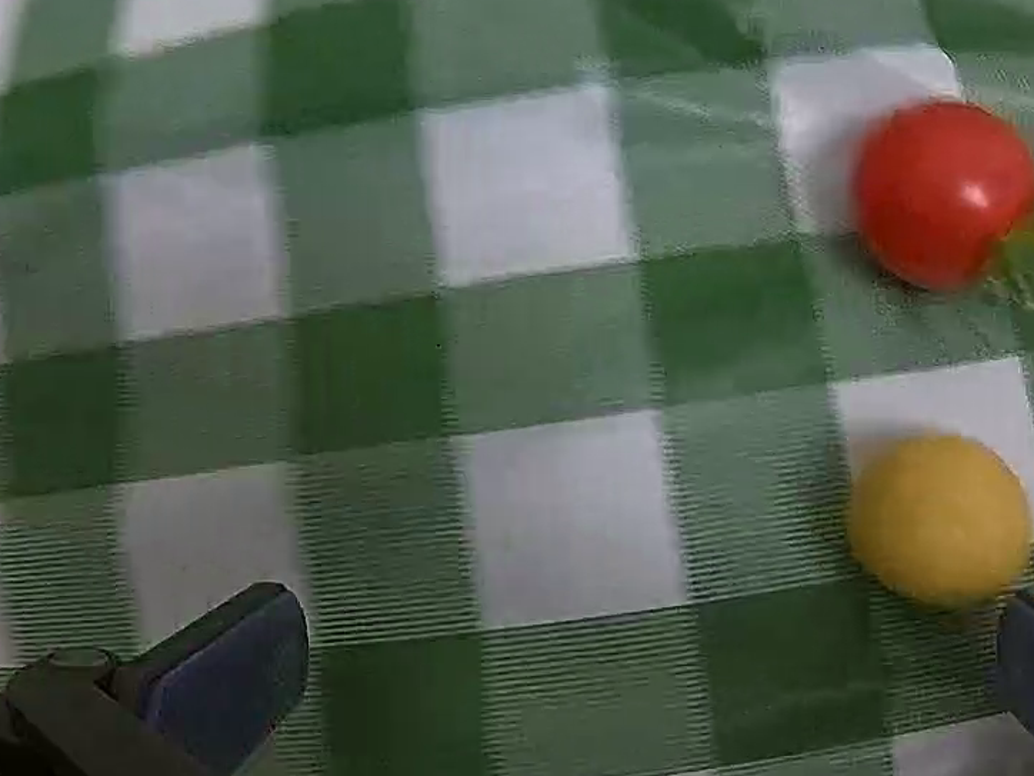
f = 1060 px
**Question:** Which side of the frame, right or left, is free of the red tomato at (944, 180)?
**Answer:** Left.

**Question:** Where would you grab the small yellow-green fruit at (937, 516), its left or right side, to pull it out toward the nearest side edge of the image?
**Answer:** Right.

